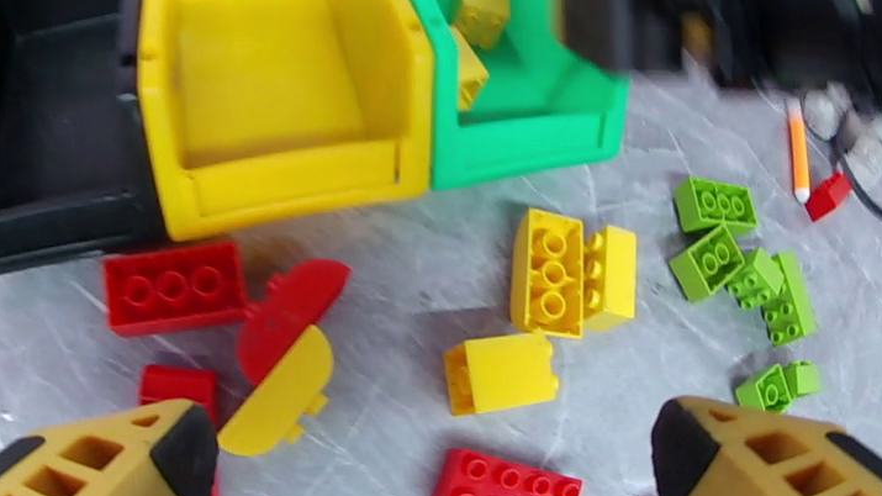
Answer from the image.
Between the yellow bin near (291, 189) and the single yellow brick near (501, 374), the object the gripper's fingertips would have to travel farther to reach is the yellow bin.
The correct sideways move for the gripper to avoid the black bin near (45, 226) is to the right.
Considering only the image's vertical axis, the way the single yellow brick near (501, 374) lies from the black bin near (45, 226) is down.
